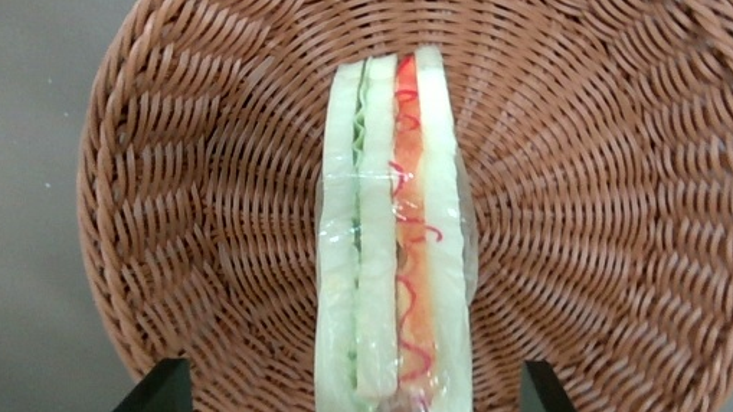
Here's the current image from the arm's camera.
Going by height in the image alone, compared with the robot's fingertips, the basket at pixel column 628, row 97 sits higher.
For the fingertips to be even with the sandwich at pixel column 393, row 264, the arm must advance 0.9 in.
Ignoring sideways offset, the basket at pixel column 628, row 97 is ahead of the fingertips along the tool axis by 4.3 in.
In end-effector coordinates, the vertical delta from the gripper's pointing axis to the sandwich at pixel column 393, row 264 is 1.0 in up.
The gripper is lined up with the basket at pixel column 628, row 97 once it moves 4.6 in to the right and 3.1 in up.
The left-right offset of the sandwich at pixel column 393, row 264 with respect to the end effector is 0.4 in to the right.
